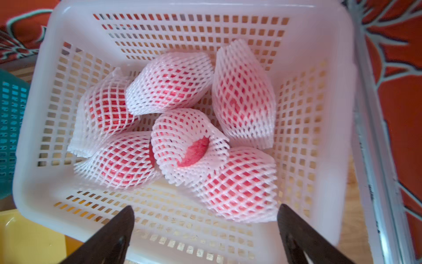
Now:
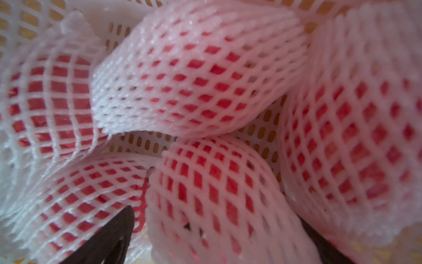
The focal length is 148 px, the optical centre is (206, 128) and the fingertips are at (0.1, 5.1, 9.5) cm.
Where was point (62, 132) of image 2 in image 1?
[114, 114]
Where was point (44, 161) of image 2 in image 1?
[105, 129]
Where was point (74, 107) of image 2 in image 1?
[119, 104]
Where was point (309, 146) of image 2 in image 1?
[224, 106]
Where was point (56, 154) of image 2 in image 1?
[110, 126]
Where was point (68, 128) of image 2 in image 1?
[116, 113]
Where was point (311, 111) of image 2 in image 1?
[220, 91]
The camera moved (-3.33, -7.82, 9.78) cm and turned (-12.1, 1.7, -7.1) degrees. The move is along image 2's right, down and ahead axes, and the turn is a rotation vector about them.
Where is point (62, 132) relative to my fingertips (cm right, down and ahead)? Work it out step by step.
Same point in image 1: (114, 114)
Lens distortion: small
With the camera's turn undone = (114, 114) rotated by (12.1, -1.7, 7.1) degrees = (107, 68)
Parallax in y = 68 - 132 = -64 px
Pixels from centre = 68 - 128 = -60 px
Depth = (focal length * move down - pixels from centre * move ahead) / parallax = (148 * (-7.82) - (-60) * 9.78) / (-64) = (-1157.36 - (-586.8)) / (-64) = -570.56 / (-64) = 8.9 cm
Right of the camera = (x - centre x) * depth / focal length = (62 - 206) * 8.9 / 148 = -8.7 cm
Down from the camera = (y - centre y) * depth / focal length = (132 - 128) * 8.9 / 148 = 0.2 cm
From the fingertips = (right, down, depth) - fingertips = (-8.7, 0.2, 8.9) - (0.1, 5.1, 9.5) = (-8.8, -4.9, -0.6) cm
Between the fingers? no
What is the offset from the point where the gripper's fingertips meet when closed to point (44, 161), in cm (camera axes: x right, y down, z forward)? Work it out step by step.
Same point in image 1: (105, 129)
Lens distortion: small
With the camera's turn undone = (105, 129) rotated by (12.1, -1.7, 7.1) degrees = (98, 83)
Parallax in y = 83 - 161 = -78 px
Pixels from centre = 83 - 128 = -45 px
Depth = (focal length * move down - pixels from centre * move ahead) / parallax = (148 * (-7.82) - (-45) * 9.78) / (-78) = (-1157.36 - (-440.1)) / (-78) = -717.26 / (-78) = 9.2 cm
Right of the camera ~ -10.2 cm
Down from the camera ~ 1.9 cm
From the fingertips = (right, down, depth) - fingertips = (-10.2, 1.9, 9.2) - (0.1, 5.1, 9.5) = (-10.3, -3.2, -0.3) cm
Between the fingers? no
